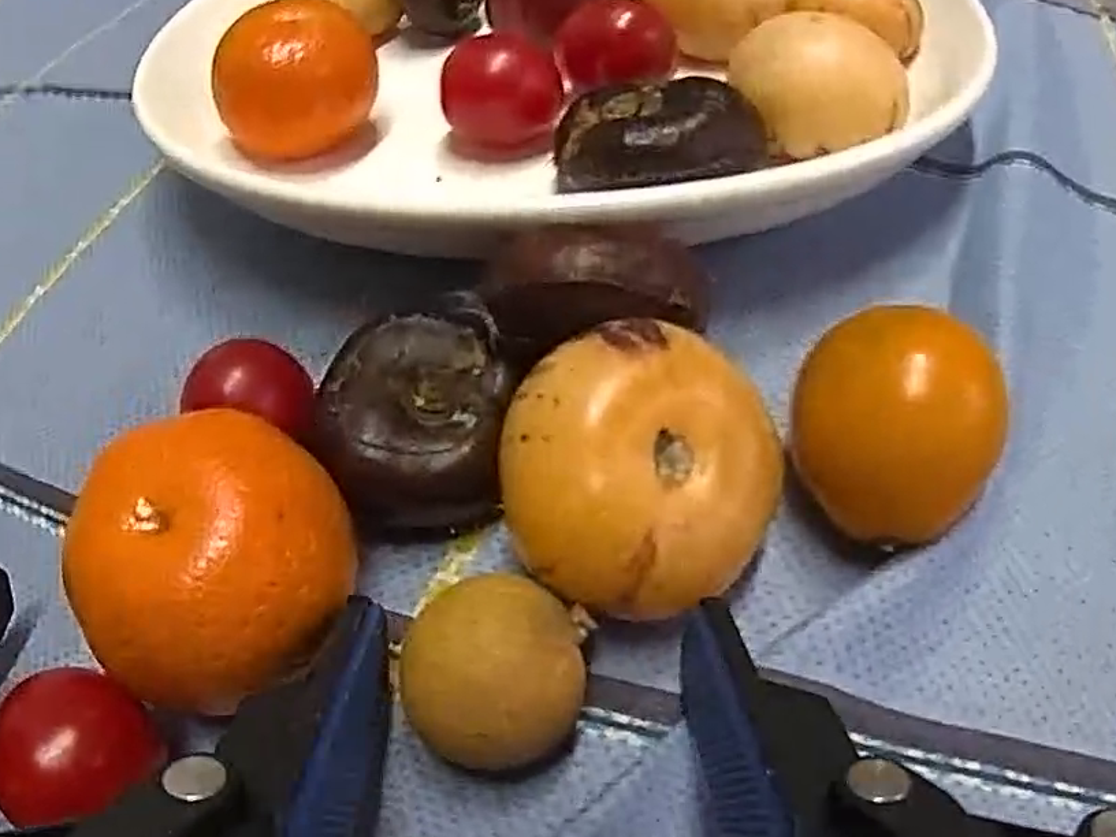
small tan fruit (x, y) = (497, 672)
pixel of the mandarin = (209, 560)
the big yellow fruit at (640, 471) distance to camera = 114 millimeters
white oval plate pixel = (408, 211)
